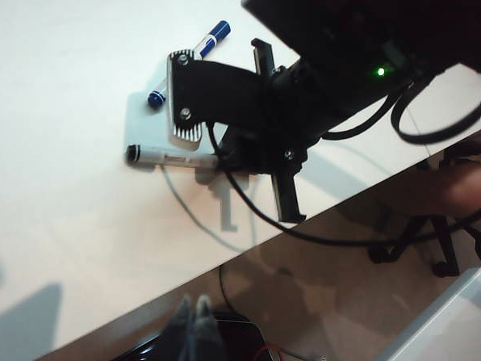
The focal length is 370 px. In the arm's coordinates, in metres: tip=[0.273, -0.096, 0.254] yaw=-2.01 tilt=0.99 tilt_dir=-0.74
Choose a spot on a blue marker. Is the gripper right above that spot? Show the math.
Blue marker: at (156, 98)
Spot straight below the gripper: (92, 323)
Error right in the picture ≈ 0.022 m
Error up in the picture ≈ 0.199 m
Picture right, in the arm's axes = (cos(yaw), sin(yaw)) = (cos(-2.01), sin(-2.01)) = (-0.425, -0.905)
Picture up, in the arm's axes = (-sin(yaw), cos(yaw)) = (0.905, -0.425)
Move = error right * picture right + error up * picture up = 0.022 * (-0.425, -0.905) + 0.199 * (0.905, -0.425) = (0.171, -0.104) m
New position = tip + move = (0.273, -0.096) + (0.171, -0.104) = (0.444, -0.200) m
Distance to move = sqrt(0.171^2 + (-0.104)^2) = 0.200 m
Lined up (within 0.02 m)? 0.200 >= 0.02, so no
